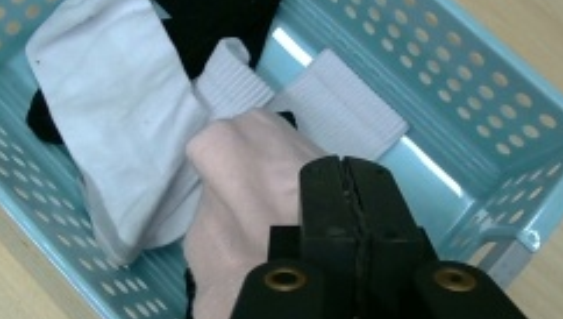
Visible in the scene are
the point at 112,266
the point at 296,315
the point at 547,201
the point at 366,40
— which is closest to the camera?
the point at 296,315

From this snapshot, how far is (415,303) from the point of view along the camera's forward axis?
0.07 metres

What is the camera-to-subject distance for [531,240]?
0.21 m

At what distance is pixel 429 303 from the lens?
6.6 cm

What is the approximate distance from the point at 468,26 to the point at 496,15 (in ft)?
0.36

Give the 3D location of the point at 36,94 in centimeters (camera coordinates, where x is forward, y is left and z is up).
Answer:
(30.8, 14.7, 3.9)

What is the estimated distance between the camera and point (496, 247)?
0.722 feet

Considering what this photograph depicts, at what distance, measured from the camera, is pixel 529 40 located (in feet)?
1.06

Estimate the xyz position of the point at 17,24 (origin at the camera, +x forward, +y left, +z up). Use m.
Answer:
(0.302, 0.155, 0.079)

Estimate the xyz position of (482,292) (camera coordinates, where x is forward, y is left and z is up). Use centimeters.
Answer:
(6.8, -2.7, -1.8)

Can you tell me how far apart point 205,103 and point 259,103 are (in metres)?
0.03

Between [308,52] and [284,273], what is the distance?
0.852 ft

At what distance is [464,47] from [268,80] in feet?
0.39

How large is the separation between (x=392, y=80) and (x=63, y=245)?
0.20 metres

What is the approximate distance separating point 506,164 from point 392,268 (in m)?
0.24

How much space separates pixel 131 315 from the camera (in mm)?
218

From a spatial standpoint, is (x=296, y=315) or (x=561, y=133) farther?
(x=561, y=133)

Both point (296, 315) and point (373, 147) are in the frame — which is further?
point (373, 147)

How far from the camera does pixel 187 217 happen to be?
0.915 ft

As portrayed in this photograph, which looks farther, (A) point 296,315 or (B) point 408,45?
(B) point 408,45

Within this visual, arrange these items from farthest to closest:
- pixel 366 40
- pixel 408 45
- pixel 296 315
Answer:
pixel 366 40 → pixel 408 45 → pixel 296 315

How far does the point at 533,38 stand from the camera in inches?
12.70

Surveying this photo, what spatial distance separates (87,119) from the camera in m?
0.29
